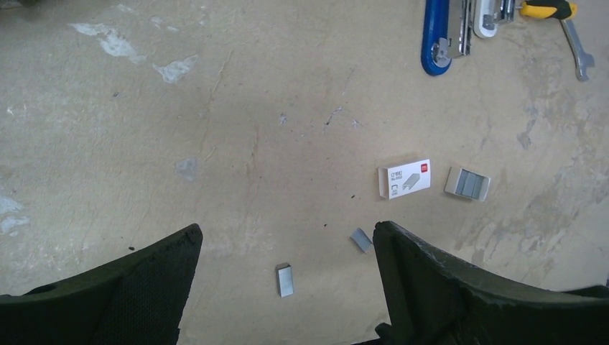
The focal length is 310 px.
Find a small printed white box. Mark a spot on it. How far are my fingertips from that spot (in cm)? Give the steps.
Where the fingertips would meet: at (292, 227), depth ≈ 14.8 cm
Small printed white box: at (404, 179), depth ≈ 30.2 cm
Forward = object depth − fingertip depth = 30.2 − 14.8 = 15.4 cm
Right of the fingertips ≈ 10.1 cm
Down from the fingertips ≈ -2.1 cm
Straight-line distance = √(forward² + right² + down²) = √(15.4² + 10.1² + (-2.1)²) = 18.5 cm
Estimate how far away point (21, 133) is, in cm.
18.5
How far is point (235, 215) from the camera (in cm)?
25.1
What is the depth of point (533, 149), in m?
0.416
